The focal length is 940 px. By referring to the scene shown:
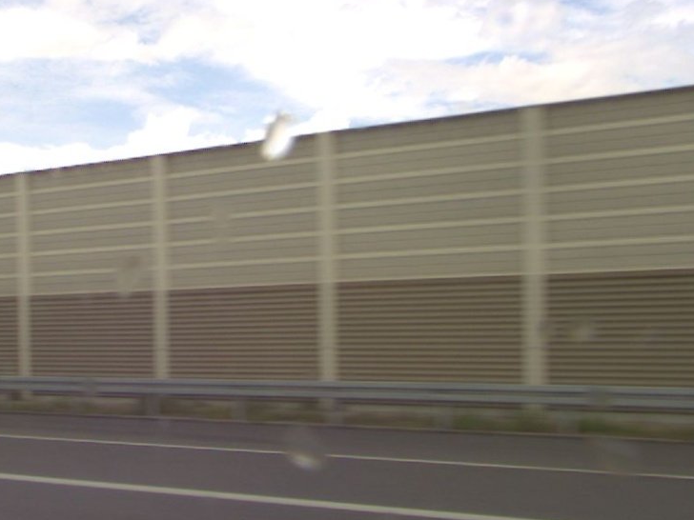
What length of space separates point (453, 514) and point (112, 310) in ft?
47.5

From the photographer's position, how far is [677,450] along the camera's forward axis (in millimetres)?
14478

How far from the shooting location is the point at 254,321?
2025 centimetres

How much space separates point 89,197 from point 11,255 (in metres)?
2.75

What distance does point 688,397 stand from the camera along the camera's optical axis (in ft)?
52.3

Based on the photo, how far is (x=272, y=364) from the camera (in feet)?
66.0

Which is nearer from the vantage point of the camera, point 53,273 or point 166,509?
point 166,509

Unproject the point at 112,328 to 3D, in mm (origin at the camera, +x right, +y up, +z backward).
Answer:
(-5465, -1512, -21457)

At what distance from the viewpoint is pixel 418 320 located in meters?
19.1

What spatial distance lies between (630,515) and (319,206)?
12255 mm

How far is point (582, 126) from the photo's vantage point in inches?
729

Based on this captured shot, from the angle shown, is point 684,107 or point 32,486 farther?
point 684,107

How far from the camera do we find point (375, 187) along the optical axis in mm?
19734

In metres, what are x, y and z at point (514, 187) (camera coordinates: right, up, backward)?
(2.99, 1.28, -18.83)

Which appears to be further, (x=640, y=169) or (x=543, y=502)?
(x=640, y=169)

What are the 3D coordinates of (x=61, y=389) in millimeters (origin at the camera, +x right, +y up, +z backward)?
(-6240, -2710, -19832)

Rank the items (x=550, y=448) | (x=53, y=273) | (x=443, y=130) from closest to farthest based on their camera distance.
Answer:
(x=550, y=448), (x=443, y=130), (x=53, y=273)

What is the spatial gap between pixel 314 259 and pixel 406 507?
11470 millimetres

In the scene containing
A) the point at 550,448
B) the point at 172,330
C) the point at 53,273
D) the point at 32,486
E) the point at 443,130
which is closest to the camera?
the point at 32,486

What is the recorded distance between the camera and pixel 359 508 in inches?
343

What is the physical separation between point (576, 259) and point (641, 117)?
2561 millimetres

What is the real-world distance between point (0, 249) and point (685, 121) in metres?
15.4

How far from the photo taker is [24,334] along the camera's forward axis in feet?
73.5
